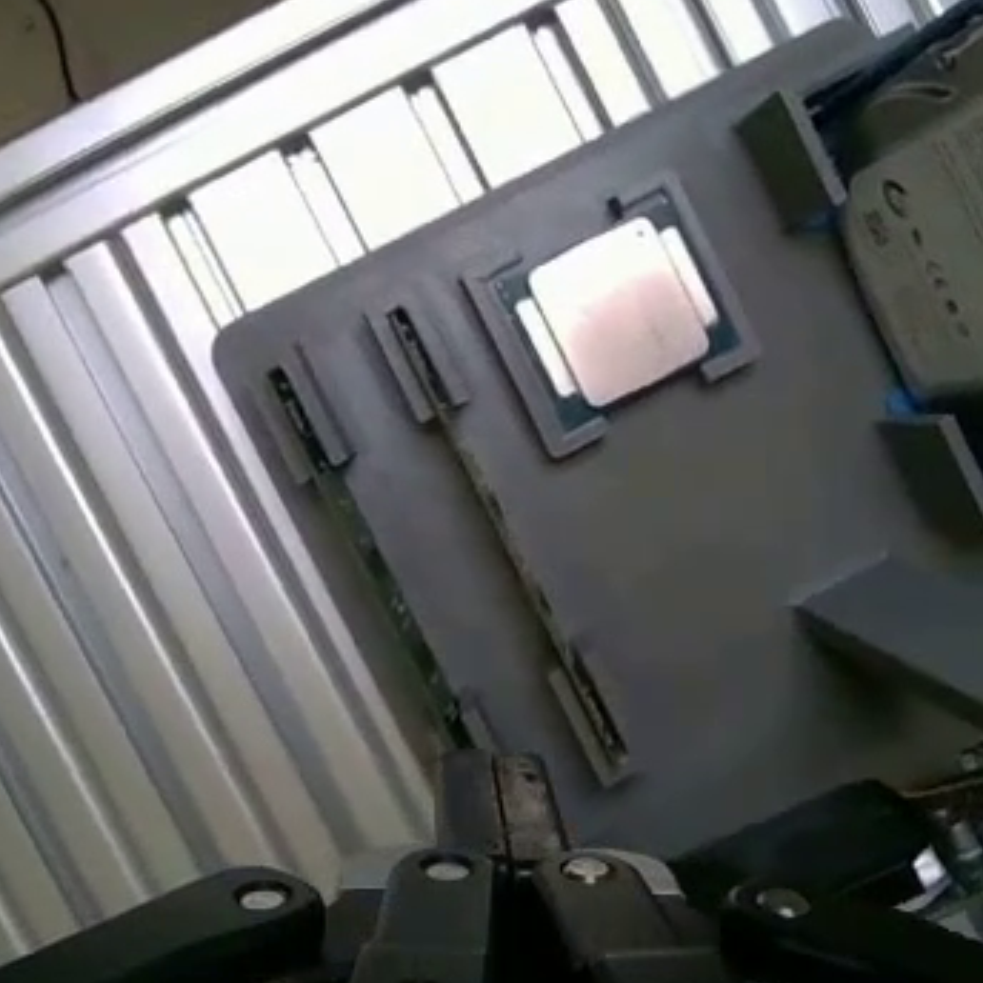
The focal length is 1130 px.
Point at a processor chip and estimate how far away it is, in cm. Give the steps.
Location: (618, 310)
Edge pixels: (535, 355), (699, 273)
Size in pixels = sqrt((699 - 535)**2 + (355 - 273)**2) = 183 px
Actual size ~ 5.0 cm
Depth = focal length * actual size / size in pixels = 1130 * 5.0 / 183 = 30.9 cm
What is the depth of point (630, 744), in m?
0.30
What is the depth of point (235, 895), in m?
0.10
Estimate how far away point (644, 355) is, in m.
0.30
